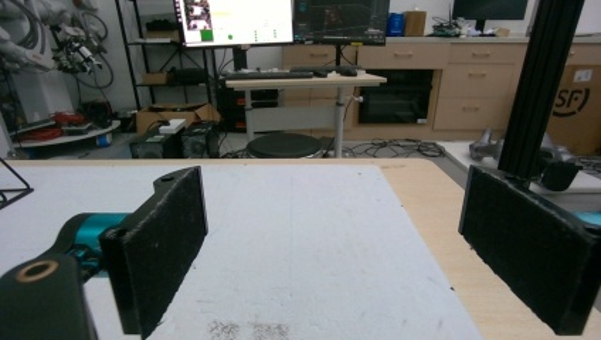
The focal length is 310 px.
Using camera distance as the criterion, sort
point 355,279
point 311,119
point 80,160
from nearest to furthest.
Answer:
point 355,279, point 80,160, point 311,119

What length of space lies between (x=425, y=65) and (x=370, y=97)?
497mm

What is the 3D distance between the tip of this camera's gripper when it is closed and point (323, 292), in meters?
0.140

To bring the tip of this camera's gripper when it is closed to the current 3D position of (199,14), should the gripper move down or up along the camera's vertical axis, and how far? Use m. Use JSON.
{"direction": "up", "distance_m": 0.815}

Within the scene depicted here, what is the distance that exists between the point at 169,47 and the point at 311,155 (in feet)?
8.510

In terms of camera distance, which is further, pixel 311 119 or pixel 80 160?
pixel 311 119

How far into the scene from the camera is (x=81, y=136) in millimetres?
2458

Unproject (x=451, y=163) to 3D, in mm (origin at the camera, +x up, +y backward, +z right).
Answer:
(41, -2246, 1101)

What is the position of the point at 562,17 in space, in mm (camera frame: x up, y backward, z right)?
(441, -891, 759)

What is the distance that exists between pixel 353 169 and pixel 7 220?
1.318 feet

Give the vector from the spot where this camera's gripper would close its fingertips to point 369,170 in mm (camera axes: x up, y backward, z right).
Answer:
(4, -323, 88)

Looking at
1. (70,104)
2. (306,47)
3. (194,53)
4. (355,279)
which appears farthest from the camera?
(194,53)

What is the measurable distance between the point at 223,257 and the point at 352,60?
2.454 meters

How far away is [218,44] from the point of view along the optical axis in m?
1.672

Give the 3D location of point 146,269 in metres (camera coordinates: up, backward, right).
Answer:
(-0.020, -0.062, -0.031)

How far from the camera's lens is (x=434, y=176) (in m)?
0.464

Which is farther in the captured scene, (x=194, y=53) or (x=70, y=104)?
(x=194, y=53)

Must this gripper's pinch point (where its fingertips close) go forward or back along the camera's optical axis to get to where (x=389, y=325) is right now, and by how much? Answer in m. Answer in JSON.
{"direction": "forward", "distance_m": 0.086}

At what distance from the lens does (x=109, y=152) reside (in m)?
2.466

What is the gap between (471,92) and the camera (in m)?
2.574

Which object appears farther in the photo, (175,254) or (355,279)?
(355,279)

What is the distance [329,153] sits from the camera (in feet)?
7.534

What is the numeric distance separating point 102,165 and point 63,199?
118 mm

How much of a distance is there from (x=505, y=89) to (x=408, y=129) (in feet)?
2.728

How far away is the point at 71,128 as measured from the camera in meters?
2.459

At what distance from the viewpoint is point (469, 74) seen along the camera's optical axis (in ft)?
8.266

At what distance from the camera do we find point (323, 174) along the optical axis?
421mm
